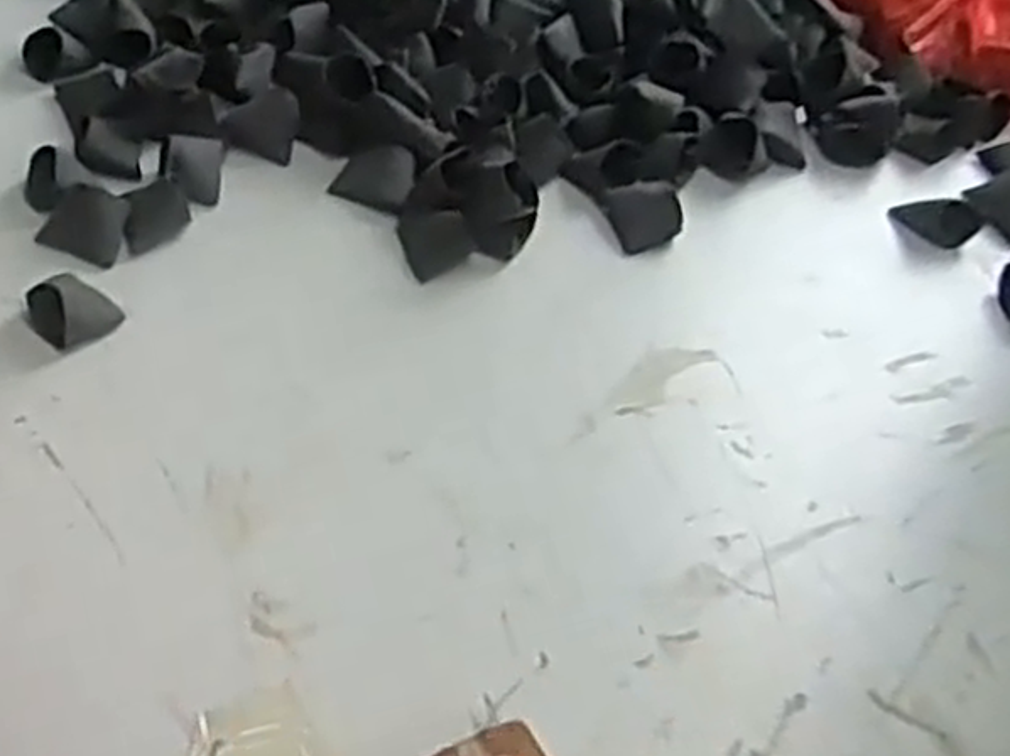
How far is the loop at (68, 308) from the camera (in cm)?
59.9
